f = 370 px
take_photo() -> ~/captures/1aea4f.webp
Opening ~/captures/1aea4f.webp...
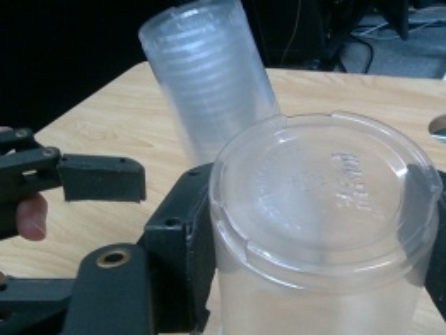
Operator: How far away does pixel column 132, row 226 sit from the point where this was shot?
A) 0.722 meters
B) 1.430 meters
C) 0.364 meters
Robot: C) 0.364 meters
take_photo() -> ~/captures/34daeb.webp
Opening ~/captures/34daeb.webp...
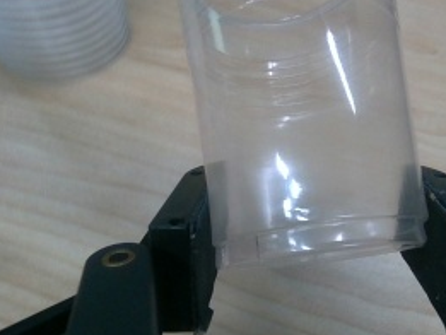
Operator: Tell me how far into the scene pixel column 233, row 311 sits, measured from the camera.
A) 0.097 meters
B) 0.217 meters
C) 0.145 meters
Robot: C) 0.145 meters
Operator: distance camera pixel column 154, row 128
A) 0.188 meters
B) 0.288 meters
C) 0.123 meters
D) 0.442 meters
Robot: A) 0.188 meters
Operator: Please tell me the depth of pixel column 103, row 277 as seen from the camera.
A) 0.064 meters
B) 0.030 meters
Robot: A) 0.064 meters
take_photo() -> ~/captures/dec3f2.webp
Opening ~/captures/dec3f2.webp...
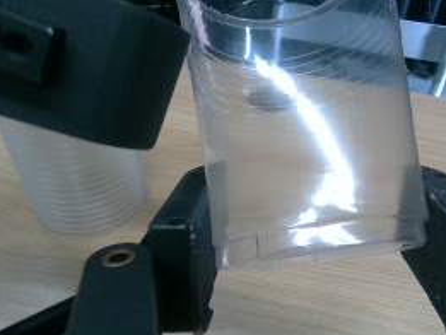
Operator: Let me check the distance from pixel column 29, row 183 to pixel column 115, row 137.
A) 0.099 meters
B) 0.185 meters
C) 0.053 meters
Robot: B) 0.185 meters
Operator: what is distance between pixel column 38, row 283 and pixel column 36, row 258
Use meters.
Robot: 0.018 meters
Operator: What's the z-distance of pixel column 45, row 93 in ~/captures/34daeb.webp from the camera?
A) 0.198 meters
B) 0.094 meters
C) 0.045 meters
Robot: A) 0.198 meters
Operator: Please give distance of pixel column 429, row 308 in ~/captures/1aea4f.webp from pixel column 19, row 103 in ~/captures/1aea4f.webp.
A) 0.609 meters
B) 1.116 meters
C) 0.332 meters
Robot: B) 1.116 meters
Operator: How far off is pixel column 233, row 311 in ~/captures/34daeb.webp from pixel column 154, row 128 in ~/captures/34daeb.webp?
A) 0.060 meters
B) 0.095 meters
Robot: B) 0.095 meters
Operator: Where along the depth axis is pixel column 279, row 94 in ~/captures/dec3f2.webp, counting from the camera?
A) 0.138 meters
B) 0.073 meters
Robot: B) 0.073 meters
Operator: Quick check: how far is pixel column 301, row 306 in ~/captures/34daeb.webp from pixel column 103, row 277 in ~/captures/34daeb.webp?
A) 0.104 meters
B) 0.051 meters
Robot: A) 0.104 meters
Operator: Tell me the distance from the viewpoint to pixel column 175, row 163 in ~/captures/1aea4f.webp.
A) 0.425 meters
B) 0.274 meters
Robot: A) 0.425 meters
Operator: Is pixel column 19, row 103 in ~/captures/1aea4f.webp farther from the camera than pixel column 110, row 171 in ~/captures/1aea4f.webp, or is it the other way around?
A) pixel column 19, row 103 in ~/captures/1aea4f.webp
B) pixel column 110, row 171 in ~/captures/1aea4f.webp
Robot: A) pixel column 19, row 103 in ~/captures/1aea4f.webp
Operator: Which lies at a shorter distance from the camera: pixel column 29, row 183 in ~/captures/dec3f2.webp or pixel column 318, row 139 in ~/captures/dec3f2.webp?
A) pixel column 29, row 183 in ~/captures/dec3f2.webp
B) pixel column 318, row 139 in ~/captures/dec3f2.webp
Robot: B) pixel column 318, row 139 in ~/captures/dec3f2.webp
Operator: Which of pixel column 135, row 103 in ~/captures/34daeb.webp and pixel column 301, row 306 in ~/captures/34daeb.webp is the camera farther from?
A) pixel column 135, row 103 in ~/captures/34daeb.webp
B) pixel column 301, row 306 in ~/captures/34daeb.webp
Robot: A) pixel column 135, row 103 in ~/captures/34daeb.webp
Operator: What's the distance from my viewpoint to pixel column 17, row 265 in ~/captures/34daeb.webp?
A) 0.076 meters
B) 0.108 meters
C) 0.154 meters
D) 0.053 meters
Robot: C) 0.154 meters
